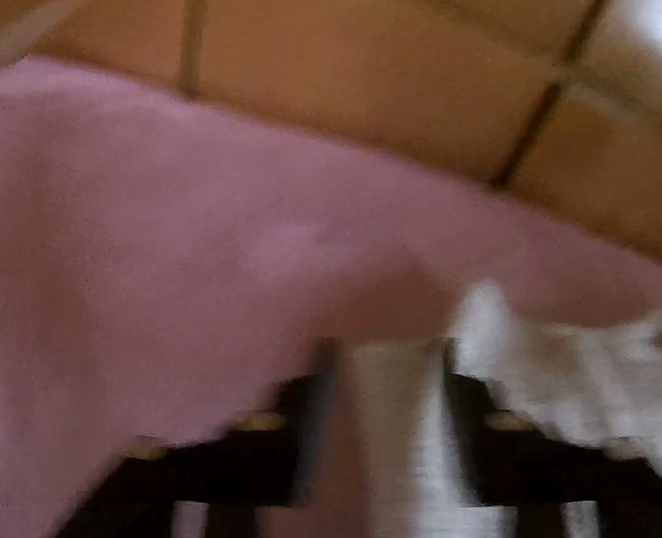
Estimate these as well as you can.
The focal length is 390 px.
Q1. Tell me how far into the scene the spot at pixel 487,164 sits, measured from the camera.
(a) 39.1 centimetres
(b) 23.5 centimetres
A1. a

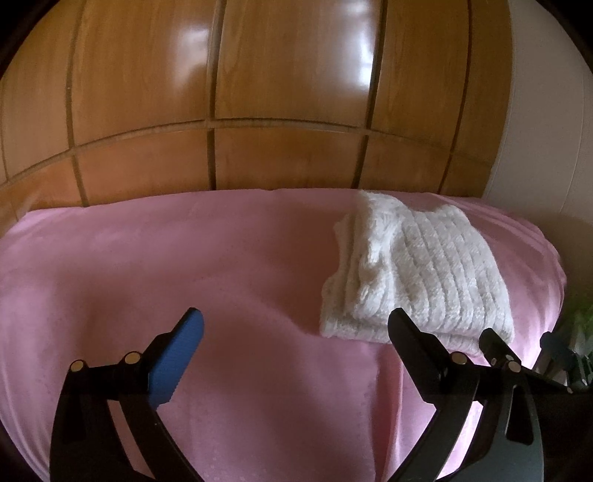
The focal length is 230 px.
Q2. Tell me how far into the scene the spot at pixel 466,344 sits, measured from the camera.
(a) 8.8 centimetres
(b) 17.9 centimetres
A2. b

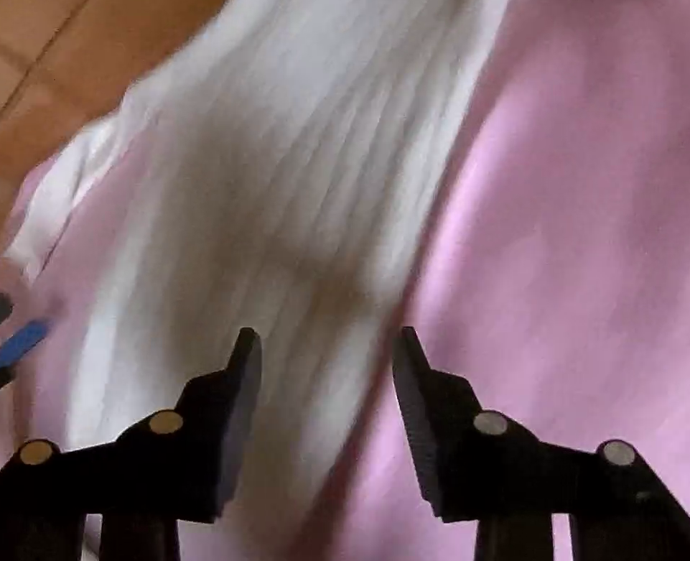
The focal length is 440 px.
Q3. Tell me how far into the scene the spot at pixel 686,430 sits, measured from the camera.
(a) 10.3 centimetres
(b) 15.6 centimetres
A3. a

